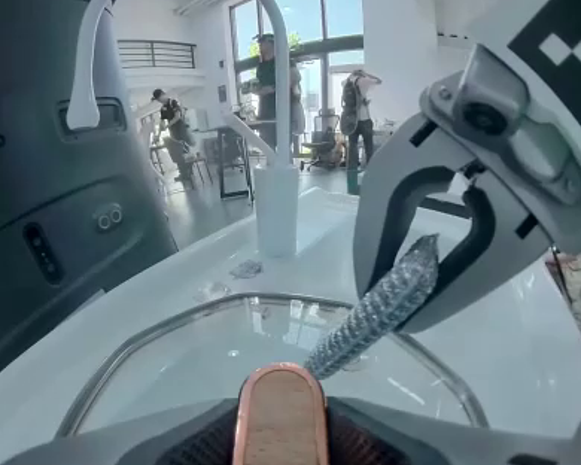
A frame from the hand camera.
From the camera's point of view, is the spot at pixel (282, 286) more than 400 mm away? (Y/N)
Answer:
N
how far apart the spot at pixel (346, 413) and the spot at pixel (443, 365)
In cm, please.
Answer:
14.4 cm
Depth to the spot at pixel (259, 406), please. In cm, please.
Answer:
7.4 cm
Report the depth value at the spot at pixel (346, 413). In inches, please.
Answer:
2.6 in
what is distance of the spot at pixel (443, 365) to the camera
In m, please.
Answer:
0.147 m
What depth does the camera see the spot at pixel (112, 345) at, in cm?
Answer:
14.7 cm
